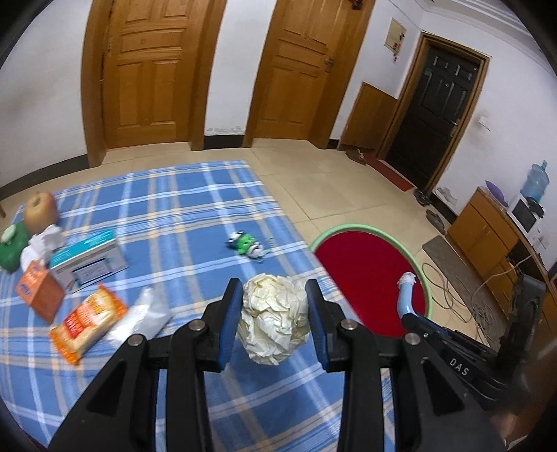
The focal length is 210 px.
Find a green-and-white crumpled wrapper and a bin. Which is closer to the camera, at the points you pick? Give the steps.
Green-and-white crumpled wrapper: pixel (247, 243), depth: about 25.4 cm
Bin: pixel (368, 274), depth: about 43.7 cm
Comparison: 25.4 < 43.7
Closer to the camera: green-and-white crumpled wrapper
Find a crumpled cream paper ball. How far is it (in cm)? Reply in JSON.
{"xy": [274, 321], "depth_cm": 9.9}
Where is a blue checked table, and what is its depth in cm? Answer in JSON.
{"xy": [173, 216], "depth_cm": 27.8}
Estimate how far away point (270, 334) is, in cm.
9.6
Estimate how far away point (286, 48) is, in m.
1.39
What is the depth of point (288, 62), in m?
1.50
